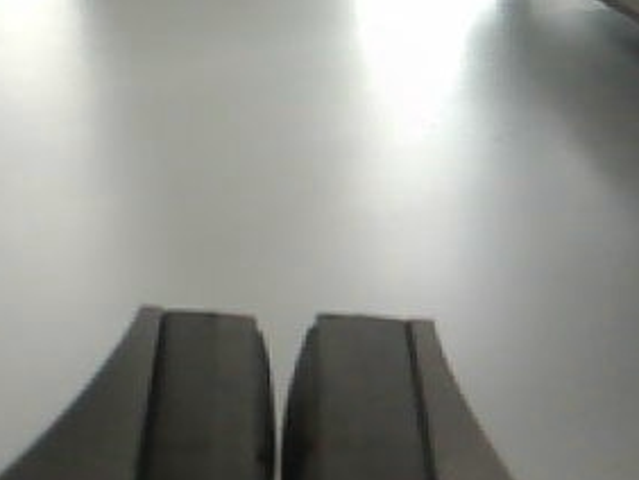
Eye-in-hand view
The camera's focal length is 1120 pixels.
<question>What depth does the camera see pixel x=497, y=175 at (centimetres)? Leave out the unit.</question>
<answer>203</answer>
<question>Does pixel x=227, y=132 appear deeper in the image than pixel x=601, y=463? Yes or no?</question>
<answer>Yes.</answer>
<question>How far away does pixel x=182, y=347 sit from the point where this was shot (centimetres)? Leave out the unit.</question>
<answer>12</answer>
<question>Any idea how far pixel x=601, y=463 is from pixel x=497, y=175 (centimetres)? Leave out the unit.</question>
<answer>73</answer>
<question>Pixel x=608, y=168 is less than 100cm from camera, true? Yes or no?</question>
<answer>No.</answer>
